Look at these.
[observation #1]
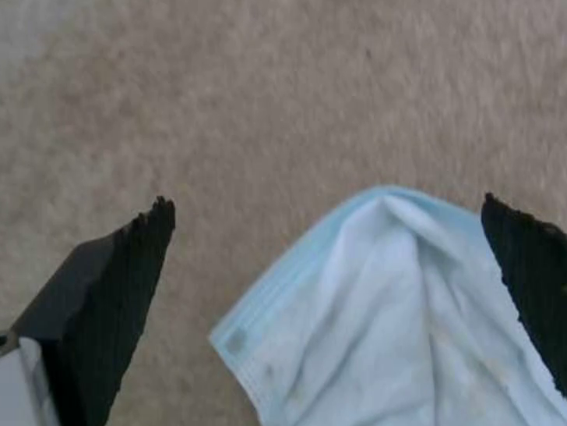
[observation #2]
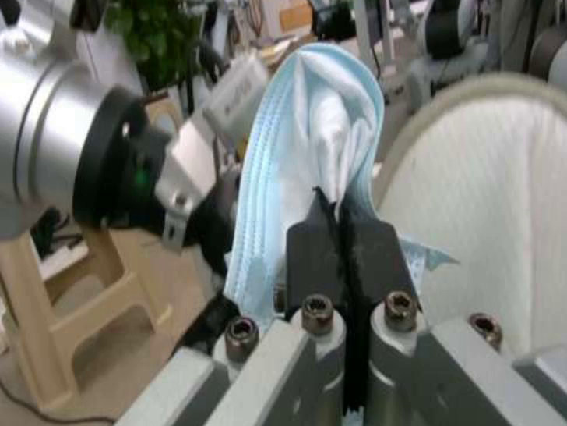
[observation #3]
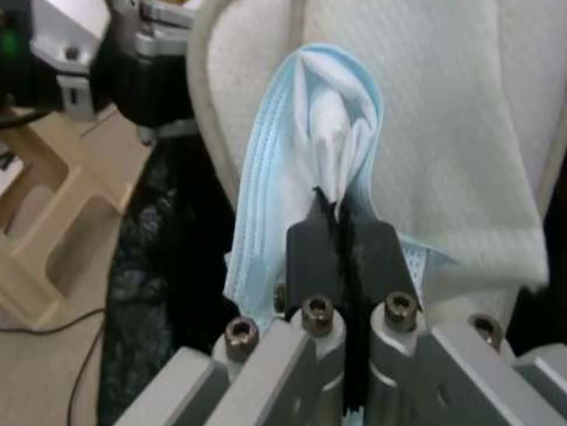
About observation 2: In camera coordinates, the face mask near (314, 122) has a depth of one hundred thirty-one millimetres.
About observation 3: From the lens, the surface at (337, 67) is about one hundred thirty-one millimetres away.
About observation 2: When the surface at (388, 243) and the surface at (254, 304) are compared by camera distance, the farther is the surface at (254, 304).
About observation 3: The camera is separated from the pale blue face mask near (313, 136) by one hundred twenty-seven millimetres.
